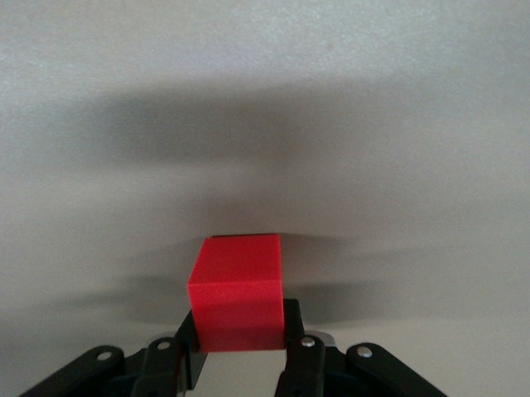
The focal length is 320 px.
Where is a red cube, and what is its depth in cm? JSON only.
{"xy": [234, 284], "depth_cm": 11.6}
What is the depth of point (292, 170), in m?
0.135
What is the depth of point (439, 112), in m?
0.123
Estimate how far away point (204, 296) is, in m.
0.118
